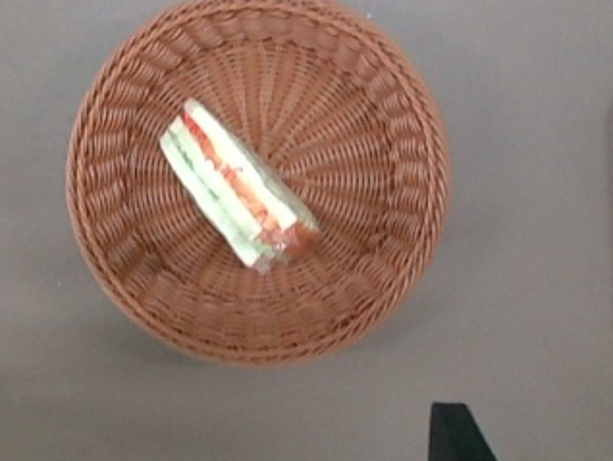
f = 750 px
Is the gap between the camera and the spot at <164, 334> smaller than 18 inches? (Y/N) N
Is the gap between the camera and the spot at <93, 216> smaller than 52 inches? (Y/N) Y
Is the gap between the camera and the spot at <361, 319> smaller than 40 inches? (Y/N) Y
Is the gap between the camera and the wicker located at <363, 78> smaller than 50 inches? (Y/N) Y
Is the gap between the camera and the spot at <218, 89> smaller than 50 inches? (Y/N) Y
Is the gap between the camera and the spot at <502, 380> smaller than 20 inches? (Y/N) N
